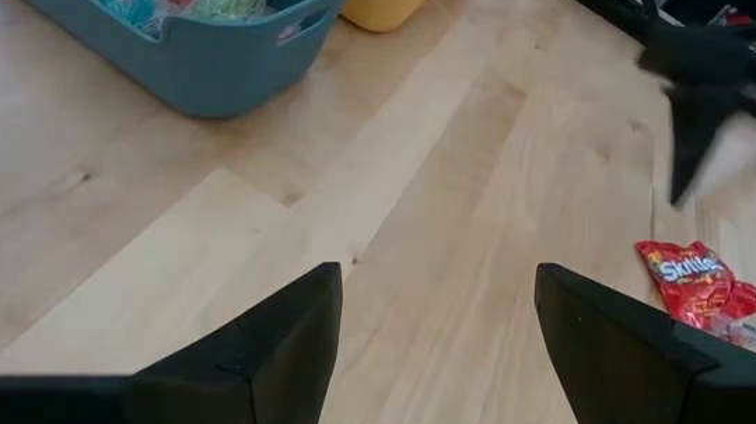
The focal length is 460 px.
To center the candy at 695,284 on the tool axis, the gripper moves 20.2 centimetres to the right and 11.3 centimetres down.
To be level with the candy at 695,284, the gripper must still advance 19.5 centimetres.
